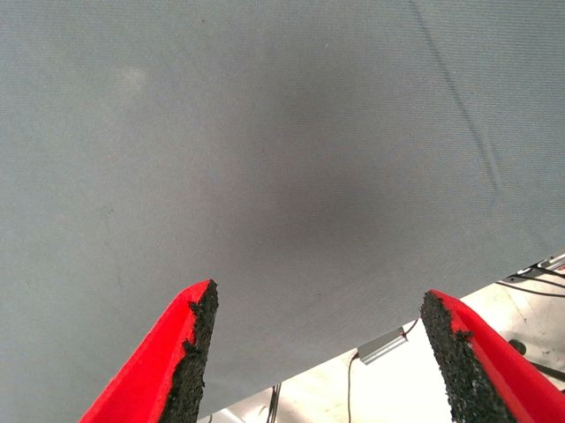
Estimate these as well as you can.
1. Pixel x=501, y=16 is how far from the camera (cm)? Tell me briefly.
From where the picture was taken, pixel x=501, y=16 is about 15.7 centimetres away.
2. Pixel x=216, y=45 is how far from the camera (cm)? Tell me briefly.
From where the picture was taken, pixel x=216, y=45 is about 16.1 centimetres away.
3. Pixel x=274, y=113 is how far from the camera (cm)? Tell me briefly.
From where the picture was taken, pixel x=274, y=113 is about 17.7 centimetres away.
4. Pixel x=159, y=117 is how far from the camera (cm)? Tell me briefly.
From where the picture was taken, pixel x=159, y=117 is about 17.7 centimetres away.
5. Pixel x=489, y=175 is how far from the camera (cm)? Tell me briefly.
From where the picture was taken, pixel x=489, y=175 is about 19.4 centimetres away.
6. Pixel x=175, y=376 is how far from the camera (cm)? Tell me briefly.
From where the picture was taken, pixel x=175, y=376 is about 6.6 centimetres away.
